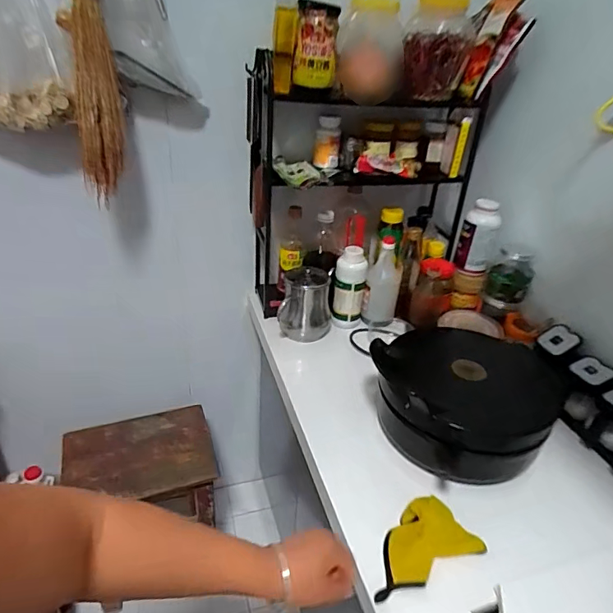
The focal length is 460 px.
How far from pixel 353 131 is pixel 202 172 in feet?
1.23

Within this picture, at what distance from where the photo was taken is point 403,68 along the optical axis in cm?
102.4

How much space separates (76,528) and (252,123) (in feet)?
2.76

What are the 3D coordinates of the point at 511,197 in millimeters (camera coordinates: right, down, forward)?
(475, -252, 1059)

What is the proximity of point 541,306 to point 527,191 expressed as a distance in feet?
0.86

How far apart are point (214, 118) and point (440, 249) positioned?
0.63 m

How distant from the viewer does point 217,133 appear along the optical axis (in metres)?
1.04

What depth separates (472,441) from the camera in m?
0.70

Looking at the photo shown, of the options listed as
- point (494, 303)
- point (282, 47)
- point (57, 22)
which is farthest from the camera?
point (494, 303)

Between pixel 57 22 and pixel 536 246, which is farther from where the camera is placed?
pixel 536 246

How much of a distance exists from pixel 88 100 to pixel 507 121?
91.8cm

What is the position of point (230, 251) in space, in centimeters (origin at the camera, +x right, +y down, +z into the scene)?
(-21.5, -15.5, 129.3)

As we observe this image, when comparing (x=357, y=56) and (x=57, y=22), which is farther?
(x=357, y=56)

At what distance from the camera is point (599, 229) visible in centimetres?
91.4

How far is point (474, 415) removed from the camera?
0.72 metres

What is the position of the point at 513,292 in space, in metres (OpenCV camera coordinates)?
(0.474, -0.033, 1.044)

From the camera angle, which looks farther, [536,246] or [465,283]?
[465,283]

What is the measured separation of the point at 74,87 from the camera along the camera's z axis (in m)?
0.82

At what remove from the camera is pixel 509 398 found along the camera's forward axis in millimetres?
741

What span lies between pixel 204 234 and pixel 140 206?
0.17m

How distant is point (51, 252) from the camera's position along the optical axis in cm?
123.5

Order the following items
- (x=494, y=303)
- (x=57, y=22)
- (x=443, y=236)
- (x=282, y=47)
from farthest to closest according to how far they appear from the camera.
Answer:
1. (x=443, y=236)
2. (x=494, y=303)
3. (x=282, y=47)
4. (x=57, y=22)

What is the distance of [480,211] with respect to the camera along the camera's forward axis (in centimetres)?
109.6
